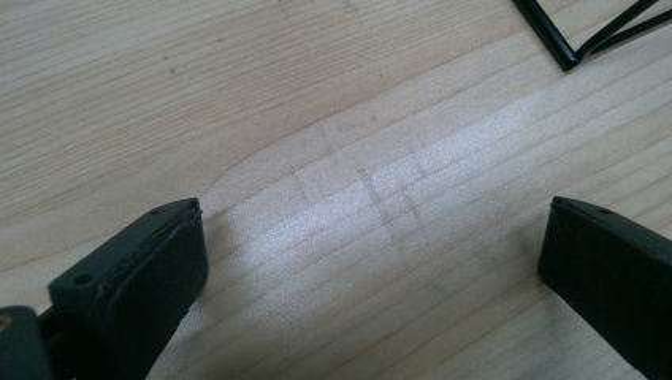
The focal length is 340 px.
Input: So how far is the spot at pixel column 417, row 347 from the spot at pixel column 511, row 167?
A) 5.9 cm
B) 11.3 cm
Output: A
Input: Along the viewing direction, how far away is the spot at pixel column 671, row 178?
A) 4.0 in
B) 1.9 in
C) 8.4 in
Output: A
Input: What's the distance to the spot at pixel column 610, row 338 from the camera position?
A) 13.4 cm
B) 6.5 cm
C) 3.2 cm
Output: B
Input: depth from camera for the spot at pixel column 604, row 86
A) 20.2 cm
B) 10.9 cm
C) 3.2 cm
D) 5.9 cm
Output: B
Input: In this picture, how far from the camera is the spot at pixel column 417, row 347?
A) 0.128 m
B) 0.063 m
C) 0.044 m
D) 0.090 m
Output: D
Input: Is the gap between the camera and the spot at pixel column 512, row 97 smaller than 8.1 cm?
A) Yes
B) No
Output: B
